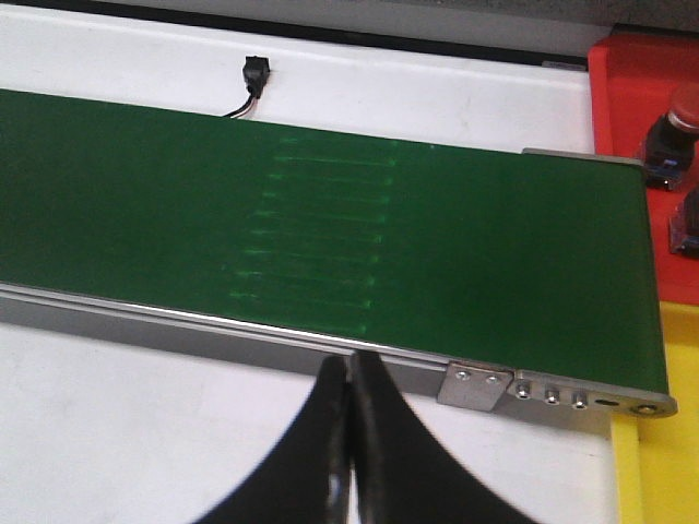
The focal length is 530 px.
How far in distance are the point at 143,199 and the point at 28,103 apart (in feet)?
0.452

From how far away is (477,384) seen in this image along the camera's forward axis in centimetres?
29.9

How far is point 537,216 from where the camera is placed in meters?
0.328

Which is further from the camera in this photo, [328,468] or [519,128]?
[519,128]

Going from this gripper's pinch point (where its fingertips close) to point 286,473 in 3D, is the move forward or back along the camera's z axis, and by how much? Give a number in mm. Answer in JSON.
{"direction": "back", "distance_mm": 46}

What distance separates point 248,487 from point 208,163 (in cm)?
32.1

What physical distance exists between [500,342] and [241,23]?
42.6cm

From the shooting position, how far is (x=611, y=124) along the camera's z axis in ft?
1.488

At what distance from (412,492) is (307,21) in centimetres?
52.3

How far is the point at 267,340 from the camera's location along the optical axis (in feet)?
1.006

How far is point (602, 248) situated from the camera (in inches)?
12.36

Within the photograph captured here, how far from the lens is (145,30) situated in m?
0.550

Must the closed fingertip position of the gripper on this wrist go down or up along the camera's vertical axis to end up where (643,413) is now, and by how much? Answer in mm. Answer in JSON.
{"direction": "down", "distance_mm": 52}

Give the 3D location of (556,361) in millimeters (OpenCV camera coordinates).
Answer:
(106, 58, 280)

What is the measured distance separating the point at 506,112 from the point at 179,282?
311 mm

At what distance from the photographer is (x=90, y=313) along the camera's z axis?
32.7 cm

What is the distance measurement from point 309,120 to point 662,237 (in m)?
0.295

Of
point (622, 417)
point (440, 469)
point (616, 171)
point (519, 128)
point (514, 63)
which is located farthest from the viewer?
point (514, 63)

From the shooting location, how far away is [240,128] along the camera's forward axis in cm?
37.9

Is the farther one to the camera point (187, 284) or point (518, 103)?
point (518, 103)

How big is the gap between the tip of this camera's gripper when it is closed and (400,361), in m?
0.181

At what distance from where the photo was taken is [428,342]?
29.0 cm

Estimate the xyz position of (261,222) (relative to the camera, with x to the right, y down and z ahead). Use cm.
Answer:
(-5.8, -1.8, 33.8)

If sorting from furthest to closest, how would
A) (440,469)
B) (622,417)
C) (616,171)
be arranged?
(616,171) > (622,417) > (440,469)

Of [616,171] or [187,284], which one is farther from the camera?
[616,171]

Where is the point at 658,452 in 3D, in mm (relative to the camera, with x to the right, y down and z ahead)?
(180, 119, 318)

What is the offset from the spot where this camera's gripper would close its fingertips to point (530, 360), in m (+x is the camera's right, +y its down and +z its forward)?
(0.092, 0.026, 0.164)
